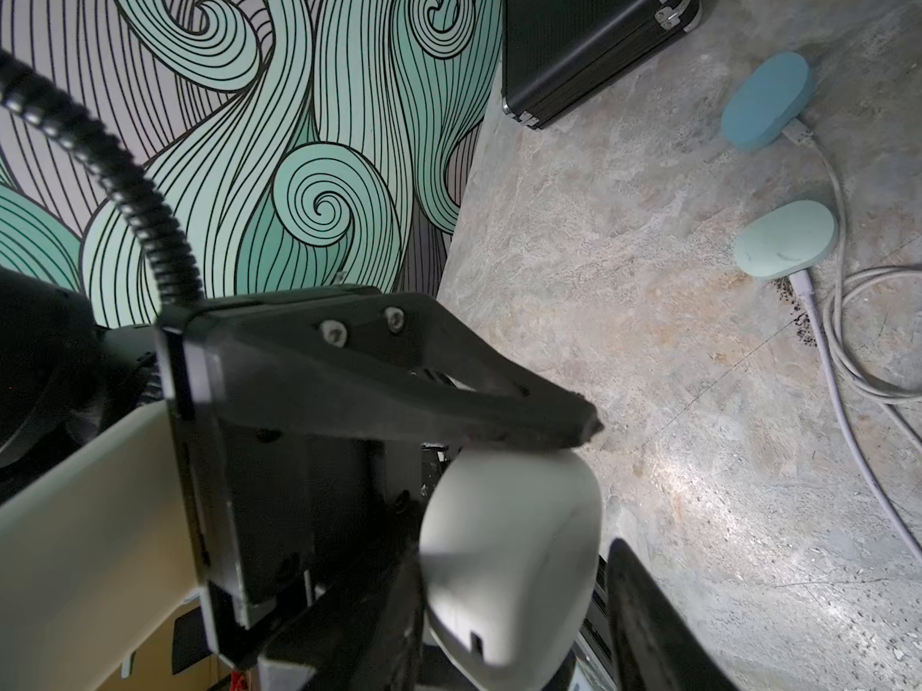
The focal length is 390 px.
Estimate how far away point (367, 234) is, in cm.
60.5
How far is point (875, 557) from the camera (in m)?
0.241
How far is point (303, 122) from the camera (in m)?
0.509
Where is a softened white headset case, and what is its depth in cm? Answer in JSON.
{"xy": [506, 538], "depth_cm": 7.8}
